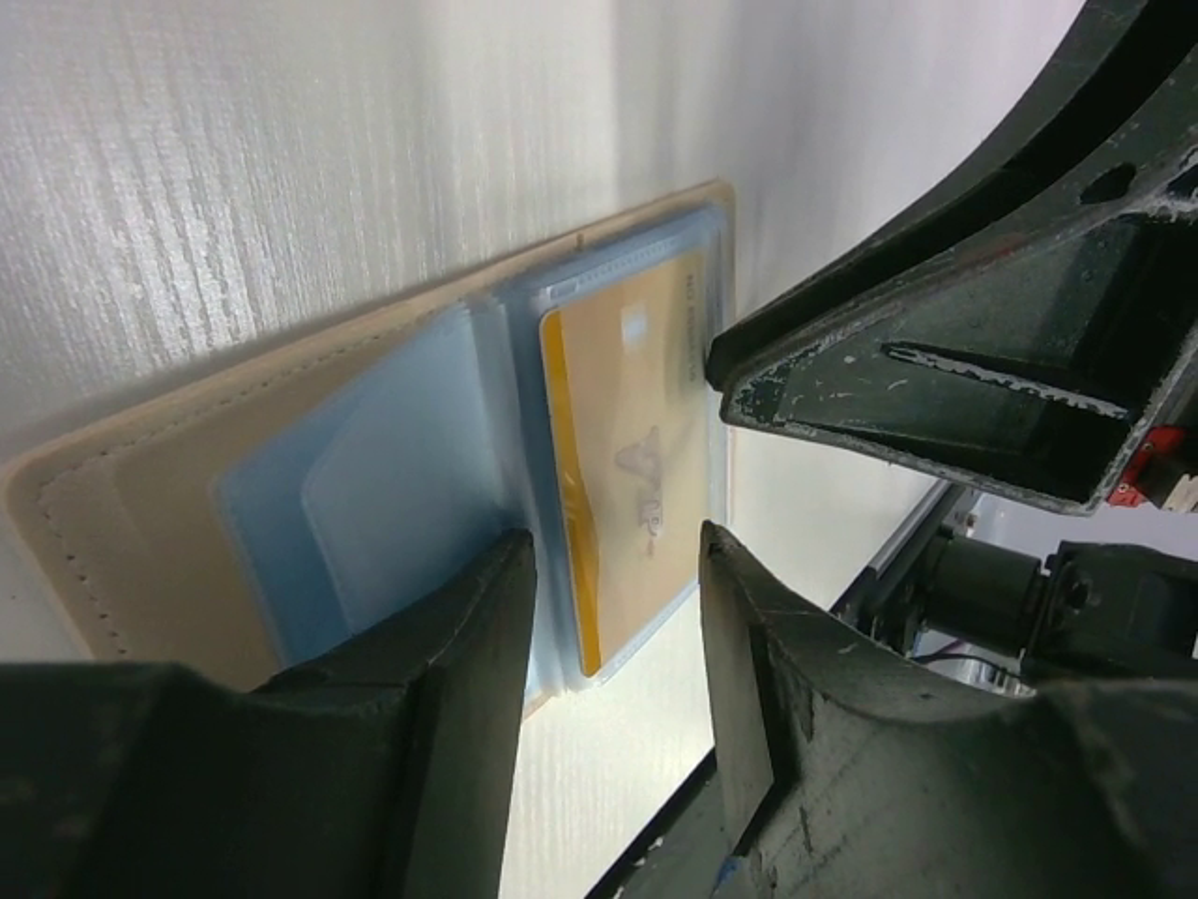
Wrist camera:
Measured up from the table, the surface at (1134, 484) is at 99 mm.
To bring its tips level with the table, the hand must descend 18 mm.
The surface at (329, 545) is 0 mm above the table.
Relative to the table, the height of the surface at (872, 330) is 49 mm.
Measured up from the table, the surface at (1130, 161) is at 84 mm.
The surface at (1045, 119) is 66 mm above the table.
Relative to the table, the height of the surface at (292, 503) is 0 mm.
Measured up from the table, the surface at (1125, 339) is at 90 mm.
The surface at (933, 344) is 59 mm above the table.
